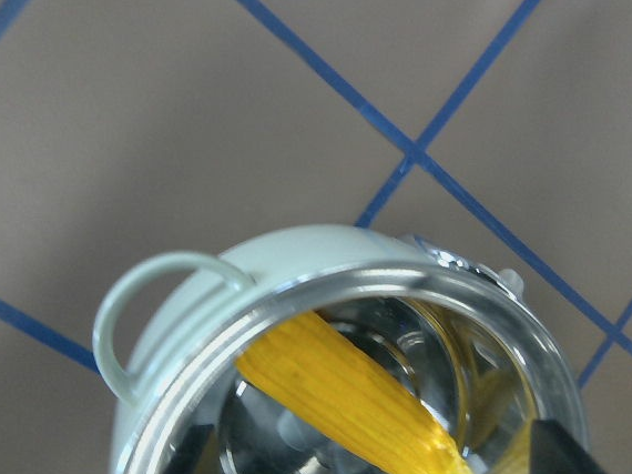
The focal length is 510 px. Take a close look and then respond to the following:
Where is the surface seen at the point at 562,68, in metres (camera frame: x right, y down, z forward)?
(0.189, -0.129, 0.390)

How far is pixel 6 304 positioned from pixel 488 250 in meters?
0.329

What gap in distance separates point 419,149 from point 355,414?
192 mm

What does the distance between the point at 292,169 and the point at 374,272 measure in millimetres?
141

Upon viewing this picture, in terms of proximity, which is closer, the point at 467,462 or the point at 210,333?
the point at 210,333

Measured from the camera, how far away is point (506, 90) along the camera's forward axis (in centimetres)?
38.0

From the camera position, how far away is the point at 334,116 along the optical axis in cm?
34.8

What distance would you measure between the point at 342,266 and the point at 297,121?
0.504 ft

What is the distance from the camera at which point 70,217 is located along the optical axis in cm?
31.3

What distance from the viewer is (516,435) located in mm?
283

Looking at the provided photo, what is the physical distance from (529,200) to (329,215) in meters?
0.163

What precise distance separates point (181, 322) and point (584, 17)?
0.375 meters

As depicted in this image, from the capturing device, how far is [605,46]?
398mm

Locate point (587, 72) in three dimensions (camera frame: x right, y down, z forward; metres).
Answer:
(0.212, -0.128, 0.396)

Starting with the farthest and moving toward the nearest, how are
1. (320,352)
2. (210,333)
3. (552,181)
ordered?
(552,181) > (320,352) > (210,333)

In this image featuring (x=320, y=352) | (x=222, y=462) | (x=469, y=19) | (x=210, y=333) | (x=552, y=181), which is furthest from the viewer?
(x=552, y=181)

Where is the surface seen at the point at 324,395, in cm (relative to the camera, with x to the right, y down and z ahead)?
(0.4, 8.3, 26.5)

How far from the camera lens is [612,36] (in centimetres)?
39.9

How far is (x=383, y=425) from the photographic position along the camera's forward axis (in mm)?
278

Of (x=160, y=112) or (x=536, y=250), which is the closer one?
(x=160, y=112)

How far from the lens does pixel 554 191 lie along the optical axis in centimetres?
40.1

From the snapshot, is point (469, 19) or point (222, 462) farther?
point (469, 19)

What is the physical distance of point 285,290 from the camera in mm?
213
